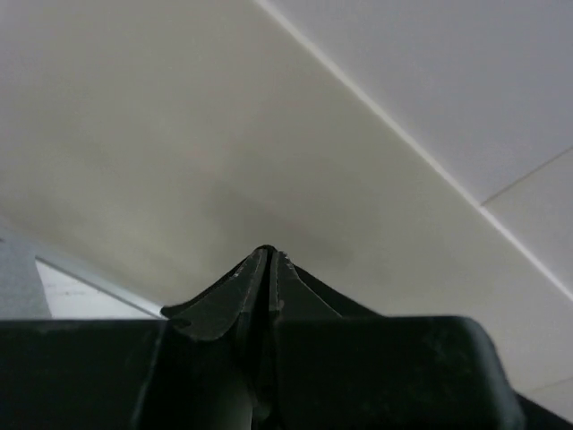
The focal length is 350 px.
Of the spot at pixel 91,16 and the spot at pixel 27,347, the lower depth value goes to the spot at pixel 27,347.
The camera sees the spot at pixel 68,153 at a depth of 48.8 cm.
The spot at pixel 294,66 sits 40.1 cm from the camera.
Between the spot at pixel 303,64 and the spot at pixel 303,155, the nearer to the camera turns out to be the spot at pixel 303,64.
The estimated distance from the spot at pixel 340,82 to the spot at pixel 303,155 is 10.4 cm.
